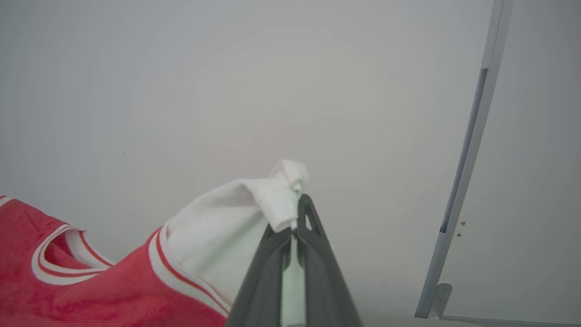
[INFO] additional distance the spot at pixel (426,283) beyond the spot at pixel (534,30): 22.0 centimetres.
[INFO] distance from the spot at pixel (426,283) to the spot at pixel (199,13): 85.3 centimetres.
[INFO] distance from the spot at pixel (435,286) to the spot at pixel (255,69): 76.5 centimetres.
